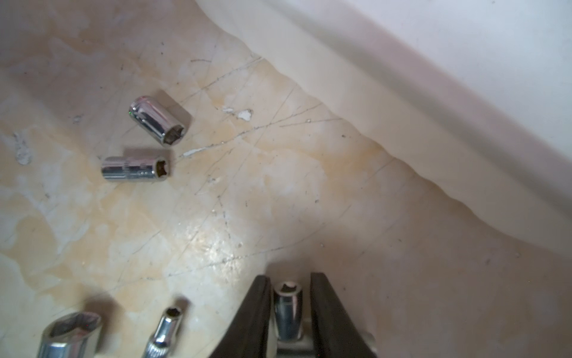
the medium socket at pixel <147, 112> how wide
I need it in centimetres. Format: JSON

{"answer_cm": 1.3}

